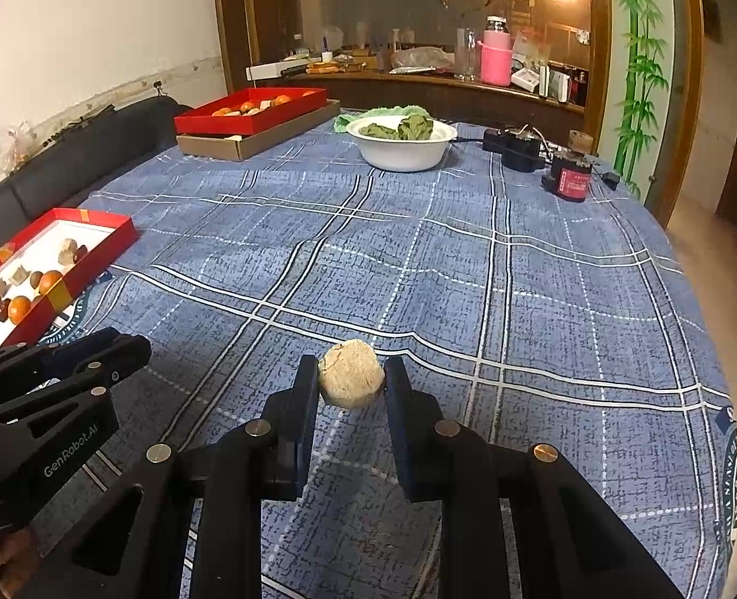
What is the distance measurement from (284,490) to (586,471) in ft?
0.51

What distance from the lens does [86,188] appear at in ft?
2.79

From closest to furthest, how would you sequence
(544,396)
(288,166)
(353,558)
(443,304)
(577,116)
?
(353,558), (544,396), (443,304), (288,166), (577,116)

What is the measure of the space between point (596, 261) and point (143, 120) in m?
1.52

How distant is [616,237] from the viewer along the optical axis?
27.4cm

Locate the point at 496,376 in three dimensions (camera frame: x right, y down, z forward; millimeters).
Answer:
(76, 46, 179)

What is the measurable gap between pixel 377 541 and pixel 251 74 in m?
1.39

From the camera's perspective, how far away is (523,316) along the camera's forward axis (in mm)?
213

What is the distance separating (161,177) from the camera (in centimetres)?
44.0

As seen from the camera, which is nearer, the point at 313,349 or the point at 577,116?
the point at 313,349

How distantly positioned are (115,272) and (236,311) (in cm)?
17.3

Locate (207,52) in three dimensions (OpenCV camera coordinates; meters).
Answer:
(-0.818, -1.282, 1.186)

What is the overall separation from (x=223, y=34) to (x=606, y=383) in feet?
5.58

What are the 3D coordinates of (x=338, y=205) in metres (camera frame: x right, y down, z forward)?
(-0.031, -0.098, 0.332)

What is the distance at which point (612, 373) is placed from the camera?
0.553ft

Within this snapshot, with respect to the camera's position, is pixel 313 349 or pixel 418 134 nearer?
pixel 313 349

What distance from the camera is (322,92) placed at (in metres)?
0.57

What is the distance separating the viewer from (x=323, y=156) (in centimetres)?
44.9

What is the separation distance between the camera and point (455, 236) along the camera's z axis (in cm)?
28.8

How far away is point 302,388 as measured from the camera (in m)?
0.10

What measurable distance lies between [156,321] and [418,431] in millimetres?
221

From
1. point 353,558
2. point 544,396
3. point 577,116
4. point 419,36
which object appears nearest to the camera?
point 353,558

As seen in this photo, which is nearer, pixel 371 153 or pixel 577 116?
pixel 371 153
